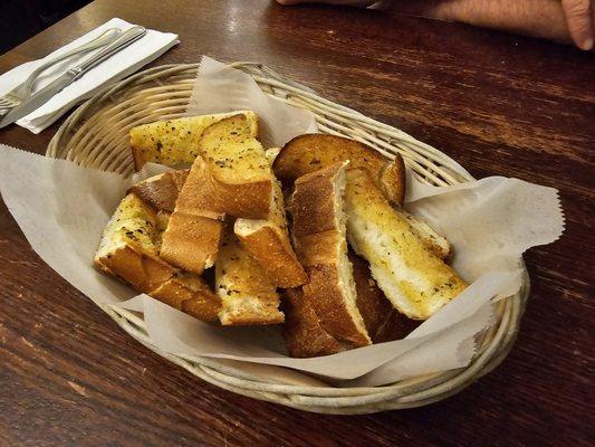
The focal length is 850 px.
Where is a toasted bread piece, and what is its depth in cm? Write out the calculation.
Pixel: (327, 254)
Opposite edges: (312, 173), (343, 339)
Size in pixels = √((343 - 312)² + (339 - 173)²) = 169 px
Physical size ≈ 8.7 cm
Distance from the camera = focal length × physical size / size in pixels = 850 × 8.7 / 169 = 43.8 cm
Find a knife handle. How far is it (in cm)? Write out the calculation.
Pixel: (108, 50)
Opposite edges: (73, 78), (144, 28)
Size in pixels = √((144 - 73)² + (78 - 28)²) = 87 px
Physical size ≈ 6.5 cm
Distance from the camera = focal length × physical size / size in pixels = 850 × 6.5 / 87 = 63.5 cm
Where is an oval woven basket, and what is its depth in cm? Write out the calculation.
Pixel: (338, 120)
Opposite edges: (104, 89), (466, 384)
Size in pixels = √((466 - 104)² + (384 - 89)²) = 467 px
Physical size ≈ 28.0 cm
Distance from the camera = focal length × physical size / size in pixels = 850 × 28.0 / 467 = 51.0 cm
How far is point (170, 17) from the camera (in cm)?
70.1
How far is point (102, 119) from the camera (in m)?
0.524
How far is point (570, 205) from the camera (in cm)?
50.5
